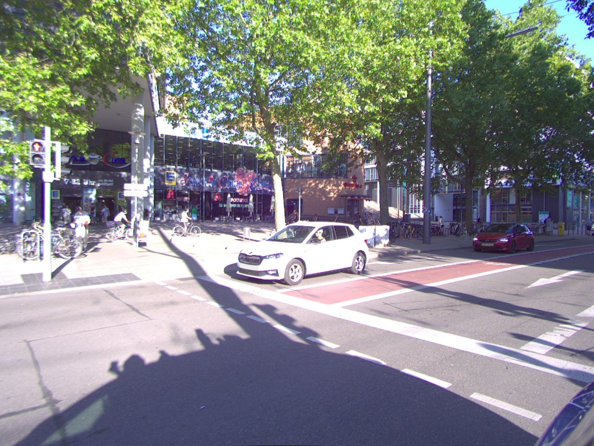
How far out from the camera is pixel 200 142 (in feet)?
144

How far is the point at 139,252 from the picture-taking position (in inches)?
562

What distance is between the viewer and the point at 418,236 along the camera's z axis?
81.7 feet

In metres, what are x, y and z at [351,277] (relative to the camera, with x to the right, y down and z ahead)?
(1.42, 1.36, 9.72)

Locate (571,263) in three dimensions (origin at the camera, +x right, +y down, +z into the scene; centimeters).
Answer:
(926, 131, 1282)

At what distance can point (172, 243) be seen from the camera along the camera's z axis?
18710mm

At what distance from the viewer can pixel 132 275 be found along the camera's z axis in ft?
30.7

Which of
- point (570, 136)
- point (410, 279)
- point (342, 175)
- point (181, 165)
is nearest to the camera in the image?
point (410, 279)

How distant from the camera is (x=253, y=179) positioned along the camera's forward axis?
48.8 meters

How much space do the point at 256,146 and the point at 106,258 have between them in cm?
818

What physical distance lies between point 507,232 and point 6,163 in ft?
64.3

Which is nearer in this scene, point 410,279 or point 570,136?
point 410,279

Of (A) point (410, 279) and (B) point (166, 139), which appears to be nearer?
(A) point (410, 279)

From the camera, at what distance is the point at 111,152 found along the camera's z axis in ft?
112

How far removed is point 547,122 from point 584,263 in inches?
928

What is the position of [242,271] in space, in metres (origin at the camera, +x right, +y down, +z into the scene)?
(-1.36, 1.16, 9.22)

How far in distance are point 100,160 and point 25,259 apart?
25305 mm

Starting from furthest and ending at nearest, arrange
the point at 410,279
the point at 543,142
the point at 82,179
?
the point at 543,142 → the point at 82,179 → the point at 410,279

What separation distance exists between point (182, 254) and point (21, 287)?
227 inches

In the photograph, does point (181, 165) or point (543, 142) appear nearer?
point (543, 142)

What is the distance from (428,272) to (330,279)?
298 centimetres

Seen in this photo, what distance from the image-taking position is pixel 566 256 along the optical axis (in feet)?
50.0

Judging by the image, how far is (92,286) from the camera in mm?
8248
